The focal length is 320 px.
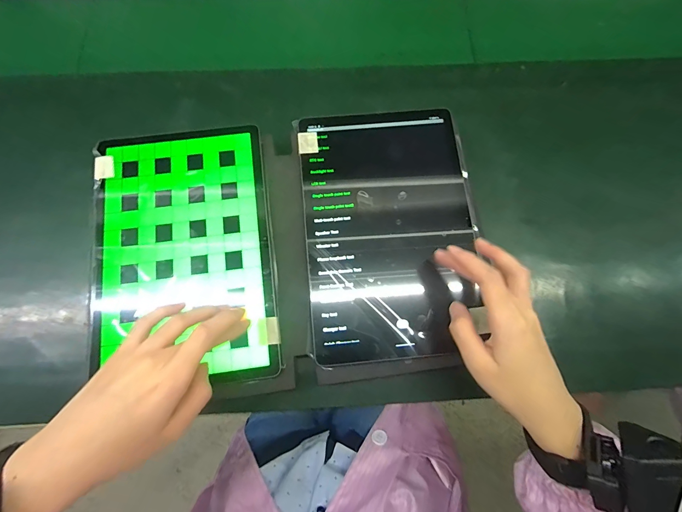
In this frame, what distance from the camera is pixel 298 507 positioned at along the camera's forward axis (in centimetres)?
37.3

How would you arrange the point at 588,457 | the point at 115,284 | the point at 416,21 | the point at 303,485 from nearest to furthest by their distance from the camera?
the point at 588,457
the point at 115,284
the point at 303,485
the point at 416,21

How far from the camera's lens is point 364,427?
0.428 metres

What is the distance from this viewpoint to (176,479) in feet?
3.019

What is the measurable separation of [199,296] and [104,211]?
0.424 ft

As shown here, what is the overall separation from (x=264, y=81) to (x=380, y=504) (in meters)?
0.508

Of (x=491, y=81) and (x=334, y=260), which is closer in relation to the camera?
(x=334, y=260)

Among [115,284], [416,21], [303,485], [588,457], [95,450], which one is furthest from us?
[416,21]

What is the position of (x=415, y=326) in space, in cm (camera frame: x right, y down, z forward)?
(6.9, 6.5, 29.9)

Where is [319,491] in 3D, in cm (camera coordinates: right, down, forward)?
(-2.5, 27.5, 37.4)

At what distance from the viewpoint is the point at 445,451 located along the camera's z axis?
43.0 cm

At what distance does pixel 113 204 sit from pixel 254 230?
141 millimetres

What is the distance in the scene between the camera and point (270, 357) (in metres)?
0.289

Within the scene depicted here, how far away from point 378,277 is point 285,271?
9.0 cm

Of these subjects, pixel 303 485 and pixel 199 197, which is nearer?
pixel 199 197

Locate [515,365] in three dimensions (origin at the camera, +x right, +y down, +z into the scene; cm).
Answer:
(12.3, 7.7, 22.8)

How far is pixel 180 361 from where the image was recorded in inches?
8.53

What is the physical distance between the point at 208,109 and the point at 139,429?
1.101 ft

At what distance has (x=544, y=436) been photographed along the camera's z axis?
231 mm

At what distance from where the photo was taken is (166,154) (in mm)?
331

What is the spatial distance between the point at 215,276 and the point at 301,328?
0.095 meters

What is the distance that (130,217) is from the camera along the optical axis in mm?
315

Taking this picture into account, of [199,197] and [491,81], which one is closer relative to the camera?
[199,197]
